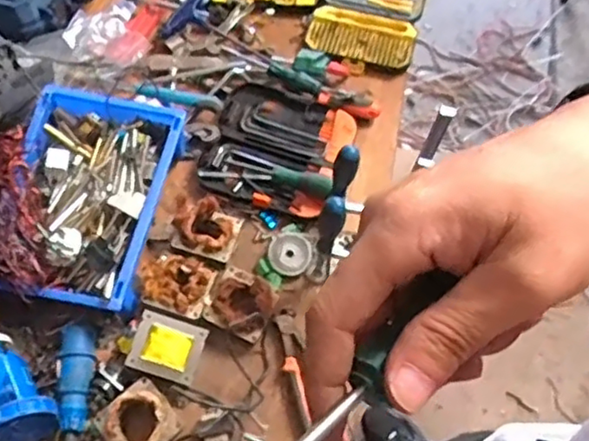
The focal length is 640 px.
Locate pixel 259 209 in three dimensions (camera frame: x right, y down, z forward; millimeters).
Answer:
(-53, -18, 975)

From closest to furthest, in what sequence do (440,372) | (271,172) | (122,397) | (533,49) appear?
(440,372) < (122,397) < (271,172) < (533,49)

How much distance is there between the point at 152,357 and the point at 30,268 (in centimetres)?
19.0

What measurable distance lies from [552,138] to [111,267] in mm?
680

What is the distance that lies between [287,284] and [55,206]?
343 millimetres

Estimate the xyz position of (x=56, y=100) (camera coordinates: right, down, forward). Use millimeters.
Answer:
(-357, -182, 949)

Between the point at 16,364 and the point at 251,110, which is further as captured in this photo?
the point at 251,110

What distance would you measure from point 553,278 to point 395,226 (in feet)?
0.164

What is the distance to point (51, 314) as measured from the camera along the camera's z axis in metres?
0.895

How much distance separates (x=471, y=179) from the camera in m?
0.207

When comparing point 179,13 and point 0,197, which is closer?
point 0,197

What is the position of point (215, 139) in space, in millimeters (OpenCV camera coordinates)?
(-125, -130, 1009)

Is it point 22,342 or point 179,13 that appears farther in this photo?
point 179,13

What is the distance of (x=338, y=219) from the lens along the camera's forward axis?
77.5cm

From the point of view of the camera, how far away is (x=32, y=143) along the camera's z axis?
90.2cm

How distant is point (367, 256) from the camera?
0.206 m

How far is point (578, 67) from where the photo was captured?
7.133 ft

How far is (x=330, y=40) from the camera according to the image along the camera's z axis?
1154 mm

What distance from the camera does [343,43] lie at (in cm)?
115.4

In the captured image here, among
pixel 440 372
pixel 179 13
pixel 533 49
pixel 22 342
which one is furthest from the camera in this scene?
pixel 533 49

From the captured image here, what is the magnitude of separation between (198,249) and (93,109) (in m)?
0.269

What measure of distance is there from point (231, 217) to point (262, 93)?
0.813 feet

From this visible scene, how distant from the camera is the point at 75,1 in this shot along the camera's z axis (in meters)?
1.111
